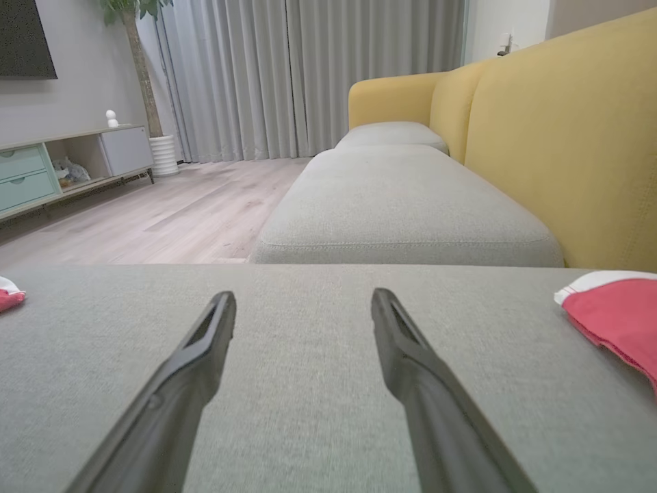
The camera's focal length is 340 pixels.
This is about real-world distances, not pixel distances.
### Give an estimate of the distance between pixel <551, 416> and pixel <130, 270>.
48.6 cm

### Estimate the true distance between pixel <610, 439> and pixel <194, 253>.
146.2 cm

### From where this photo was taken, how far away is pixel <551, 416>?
20.7 cm

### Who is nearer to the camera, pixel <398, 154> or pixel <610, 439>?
Pixel <610, 439>

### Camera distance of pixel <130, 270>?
44.9 cm

